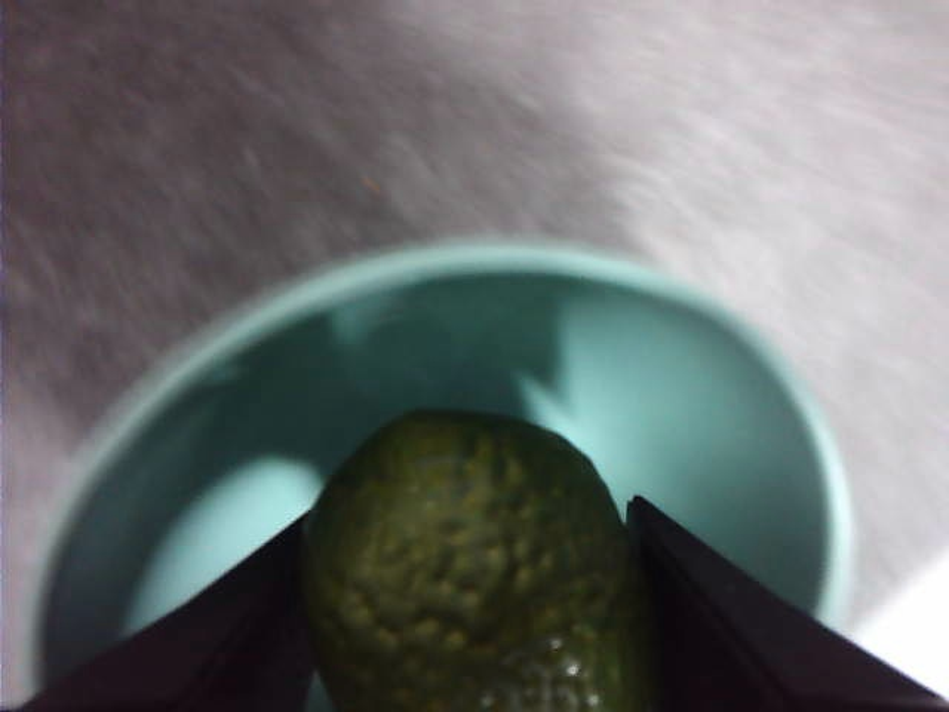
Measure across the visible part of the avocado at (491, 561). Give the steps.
Real size ≈ 4.7 cm
Edge pixels: (303, 561), (635, 561)
Size in the image = 635 − 303 = 332 px
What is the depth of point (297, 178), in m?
0.133
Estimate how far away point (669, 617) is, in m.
0.097
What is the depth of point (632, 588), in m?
0.092
